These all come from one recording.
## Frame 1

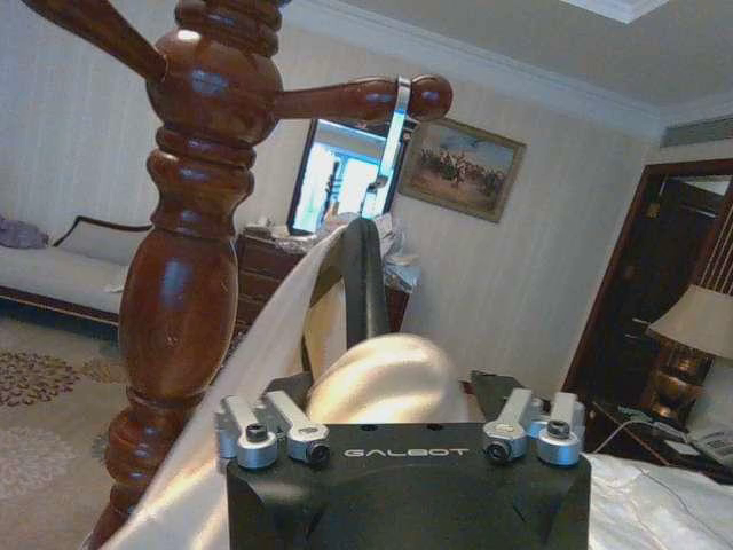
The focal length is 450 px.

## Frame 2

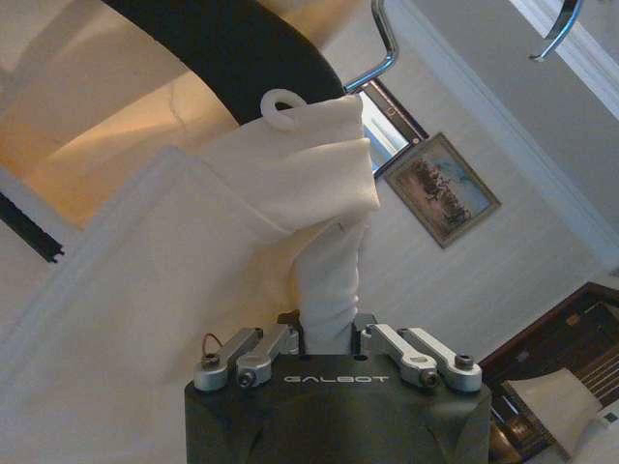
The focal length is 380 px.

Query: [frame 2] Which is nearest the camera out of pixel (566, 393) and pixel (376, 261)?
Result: pixel (566, 393)
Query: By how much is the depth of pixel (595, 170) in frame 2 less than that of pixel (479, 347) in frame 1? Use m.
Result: 0.94
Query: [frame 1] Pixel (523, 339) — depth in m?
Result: 3.69
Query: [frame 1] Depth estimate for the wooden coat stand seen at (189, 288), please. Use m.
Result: 0.31
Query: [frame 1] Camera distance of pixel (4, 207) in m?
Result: 3.15
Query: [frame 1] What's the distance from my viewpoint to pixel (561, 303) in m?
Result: 3.64
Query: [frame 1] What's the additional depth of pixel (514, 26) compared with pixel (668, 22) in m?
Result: 0.48
